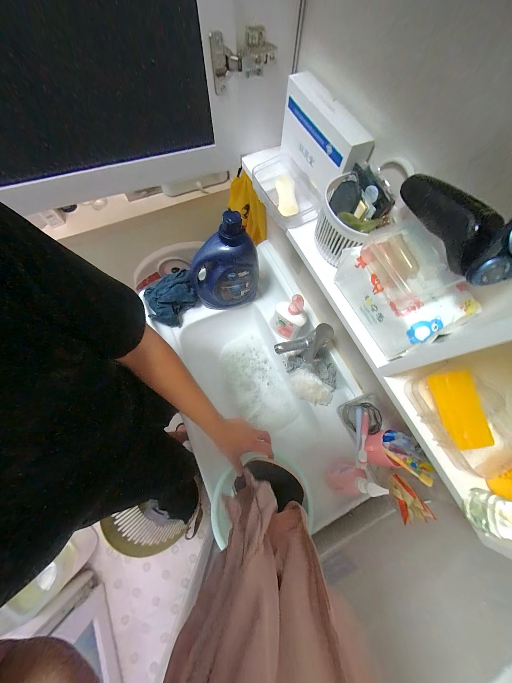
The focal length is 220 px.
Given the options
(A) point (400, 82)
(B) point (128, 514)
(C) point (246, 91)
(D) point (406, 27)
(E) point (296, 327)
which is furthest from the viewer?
(B) point (128, 514)

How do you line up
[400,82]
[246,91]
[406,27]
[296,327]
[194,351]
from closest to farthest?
[406,27]
[400,82]
[246,91]
[296,327]
[194,351]

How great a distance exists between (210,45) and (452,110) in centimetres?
38.0

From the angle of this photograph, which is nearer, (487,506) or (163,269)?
(487,506)

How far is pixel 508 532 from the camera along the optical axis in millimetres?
233

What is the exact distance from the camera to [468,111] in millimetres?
347

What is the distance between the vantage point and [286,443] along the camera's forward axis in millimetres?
649

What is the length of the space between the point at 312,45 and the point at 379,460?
0.758m

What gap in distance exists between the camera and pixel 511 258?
0.189m

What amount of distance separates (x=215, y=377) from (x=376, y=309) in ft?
1.849

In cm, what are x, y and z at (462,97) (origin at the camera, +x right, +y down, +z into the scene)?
(31.1, -36.6, 32.7)

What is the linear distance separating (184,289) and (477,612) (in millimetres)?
788

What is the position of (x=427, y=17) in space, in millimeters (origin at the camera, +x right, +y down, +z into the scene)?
(170, -320, 215)

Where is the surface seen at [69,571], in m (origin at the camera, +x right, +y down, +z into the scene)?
(-0.750, 0.925, 0.876)

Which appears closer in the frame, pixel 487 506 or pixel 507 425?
pixel 487 506

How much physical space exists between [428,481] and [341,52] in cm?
66.3

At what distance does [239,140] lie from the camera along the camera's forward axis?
422mm

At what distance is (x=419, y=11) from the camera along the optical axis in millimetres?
206

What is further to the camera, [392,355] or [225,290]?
[225,290]

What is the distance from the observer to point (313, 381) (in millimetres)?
603

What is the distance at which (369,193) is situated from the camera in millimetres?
300

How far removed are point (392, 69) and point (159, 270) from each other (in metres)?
0.748

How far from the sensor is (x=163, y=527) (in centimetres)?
105.1
